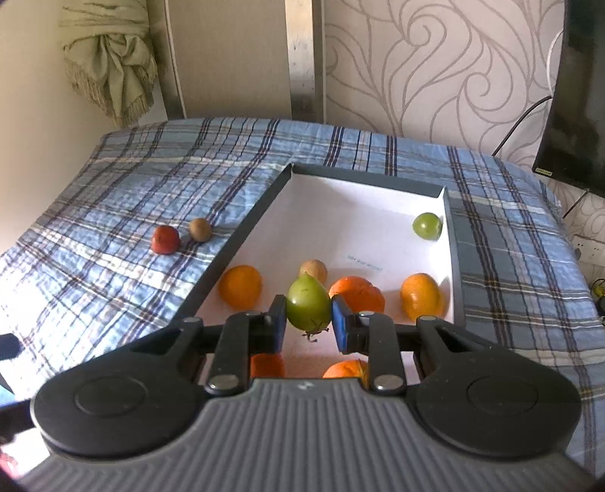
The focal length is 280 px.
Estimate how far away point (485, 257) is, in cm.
24.1
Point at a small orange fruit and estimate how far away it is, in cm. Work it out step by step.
Pixel: (358, 293)
Edge pixels: (336, 281), (383, 310)
Span in pixels = √((383 - 336)² + (310 - 281)²) = 55 px
Real span ≈ 3.8 cm
Distance = focal length × real span / span in pixels = 280 × 3.8 / 55 = 19.3 cm
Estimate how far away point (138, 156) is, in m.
0.45
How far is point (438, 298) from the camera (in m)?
0.18
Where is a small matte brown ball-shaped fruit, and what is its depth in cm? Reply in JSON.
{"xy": [200, 231], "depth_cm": 26.4}
